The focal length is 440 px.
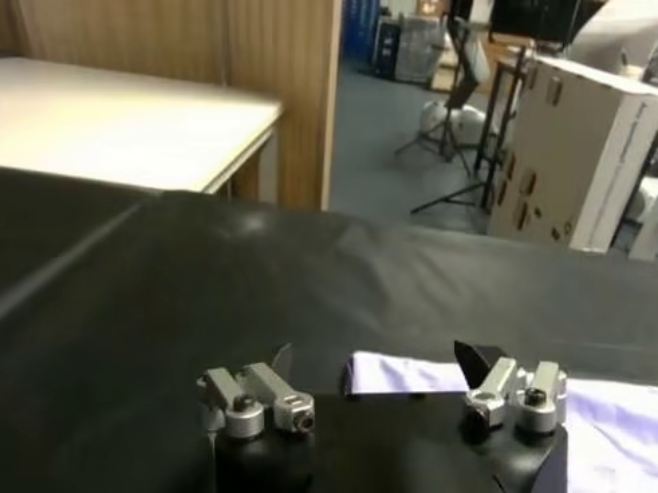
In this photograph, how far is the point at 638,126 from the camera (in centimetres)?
100.2

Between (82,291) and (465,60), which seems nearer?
(82,291)

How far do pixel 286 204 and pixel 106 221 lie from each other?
27.40 inches

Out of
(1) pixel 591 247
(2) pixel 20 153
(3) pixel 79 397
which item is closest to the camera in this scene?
(3) pixel 79 397

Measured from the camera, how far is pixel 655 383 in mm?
297

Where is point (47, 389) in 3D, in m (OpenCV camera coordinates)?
(-0.162, 0.083, 0.264)

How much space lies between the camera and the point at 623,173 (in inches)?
41.70

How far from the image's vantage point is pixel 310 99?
3.076 ft

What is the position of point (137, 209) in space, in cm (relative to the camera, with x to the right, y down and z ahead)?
(-19.2, -3.7, 45.8)

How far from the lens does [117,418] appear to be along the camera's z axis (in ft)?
0.82

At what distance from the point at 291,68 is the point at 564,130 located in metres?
0.83

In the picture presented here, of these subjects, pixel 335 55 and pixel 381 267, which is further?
pixel 335 55

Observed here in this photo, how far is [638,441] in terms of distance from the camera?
0.817 ft

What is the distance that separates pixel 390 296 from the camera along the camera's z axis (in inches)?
14.31

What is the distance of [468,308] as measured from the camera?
0.36 meters

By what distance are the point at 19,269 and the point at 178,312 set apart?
139 millimetres

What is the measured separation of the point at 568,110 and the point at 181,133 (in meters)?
1.09

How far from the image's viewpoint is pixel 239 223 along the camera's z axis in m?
0.45

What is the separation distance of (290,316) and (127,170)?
1.166 ft

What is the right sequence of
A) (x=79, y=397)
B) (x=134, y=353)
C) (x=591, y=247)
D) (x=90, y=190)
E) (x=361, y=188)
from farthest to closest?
1. (x=361, y=188)
2. (x=591, y=247)
3. (x=90, y=190)
4. (x=134, y=353)
5. (x=79, y=397)

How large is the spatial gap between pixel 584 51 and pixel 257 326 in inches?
104.04

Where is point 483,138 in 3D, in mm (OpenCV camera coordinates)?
(1089, -758, 3032)

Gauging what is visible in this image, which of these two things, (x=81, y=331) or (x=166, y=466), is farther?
(x=81, y=331)
